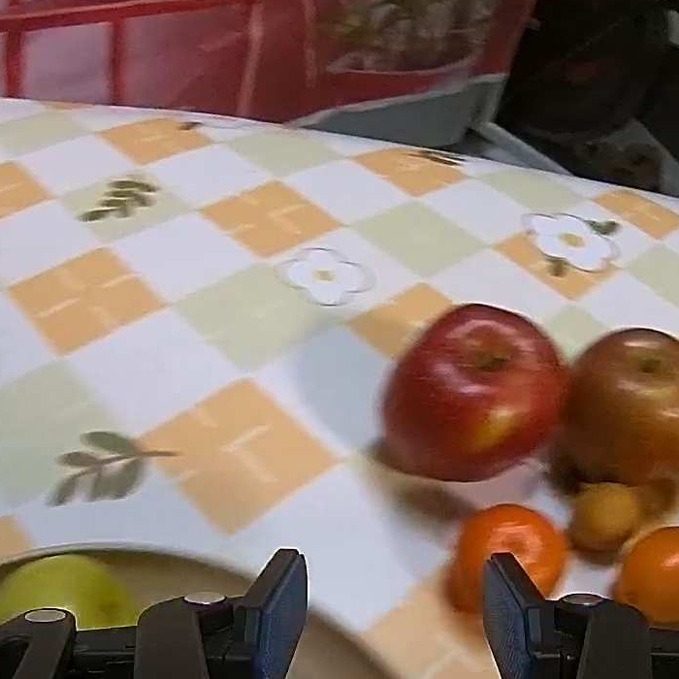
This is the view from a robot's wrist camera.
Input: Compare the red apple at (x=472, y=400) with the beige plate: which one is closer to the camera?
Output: the beige plate
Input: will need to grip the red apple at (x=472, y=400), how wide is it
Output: 6.0 cm
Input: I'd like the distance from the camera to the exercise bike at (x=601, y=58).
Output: 121.8 cm
